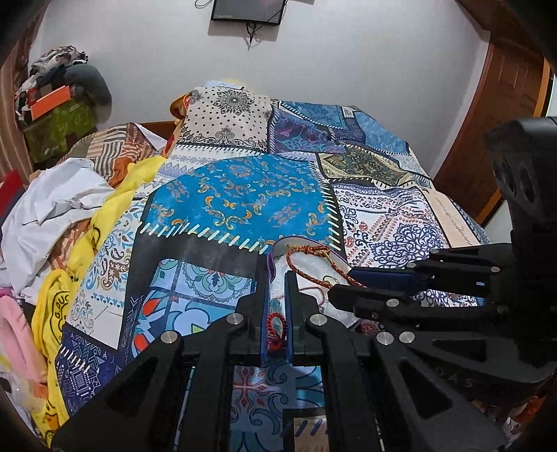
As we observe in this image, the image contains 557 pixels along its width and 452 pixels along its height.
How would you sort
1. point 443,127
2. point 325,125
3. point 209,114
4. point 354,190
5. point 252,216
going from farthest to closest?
1. point 443,127
2. point 325,125
3. point 209,114
4. point 354,190
5. point 252,216

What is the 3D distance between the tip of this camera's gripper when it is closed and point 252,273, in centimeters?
6.3

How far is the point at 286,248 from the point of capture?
18.7cm

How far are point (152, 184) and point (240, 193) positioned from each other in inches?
8.12

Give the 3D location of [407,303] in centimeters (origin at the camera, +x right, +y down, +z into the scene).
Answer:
(6.1, 3.7, 8.3)

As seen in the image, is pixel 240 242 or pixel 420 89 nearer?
pixel 240 242

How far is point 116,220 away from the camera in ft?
0.822

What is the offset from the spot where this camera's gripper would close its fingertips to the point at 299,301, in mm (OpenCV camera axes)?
(9, 0, -40)

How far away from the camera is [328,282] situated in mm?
173

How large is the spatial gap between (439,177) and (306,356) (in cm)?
241.9

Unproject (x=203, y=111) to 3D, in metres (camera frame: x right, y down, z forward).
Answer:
(-0.187, -0.279, 0.455)

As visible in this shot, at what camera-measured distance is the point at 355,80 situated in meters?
1.171

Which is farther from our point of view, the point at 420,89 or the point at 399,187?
the point at 420,89

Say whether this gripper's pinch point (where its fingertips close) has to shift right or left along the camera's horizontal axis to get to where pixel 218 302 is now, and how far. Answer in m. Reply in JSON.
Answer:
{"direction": "left", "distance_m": 0.050}

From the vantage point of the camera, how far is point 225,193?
23.5 centimetres

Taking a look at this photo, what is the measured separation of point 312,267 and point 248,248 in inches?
2.53

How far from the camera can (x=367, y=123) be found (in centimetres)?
68.3

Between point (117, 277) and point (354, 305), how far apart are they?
209mm

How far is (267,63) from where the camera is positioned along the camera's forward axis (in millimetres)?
1052

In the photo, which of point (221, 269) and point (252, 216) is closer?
point (221, 269)

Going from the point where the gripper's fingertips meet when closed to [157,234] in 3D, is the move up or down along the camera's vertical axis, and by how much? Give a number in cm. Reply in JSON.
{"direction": "up", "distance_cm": 2.5}

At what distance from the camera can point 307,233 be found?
9.41 inches

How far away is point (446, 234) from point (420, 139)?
6.232ft

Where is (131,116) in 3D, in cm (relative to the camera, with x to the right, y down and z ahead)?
(-102.9, -75.1, 108.7)

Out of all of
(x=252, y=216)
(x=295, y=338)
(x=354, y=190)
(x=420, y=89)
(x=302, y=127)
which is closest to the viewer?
(x=295, y=338)

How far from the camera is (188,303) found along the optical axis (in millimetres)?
152

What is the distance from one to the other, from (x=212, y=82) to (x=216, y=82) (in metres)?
0.013
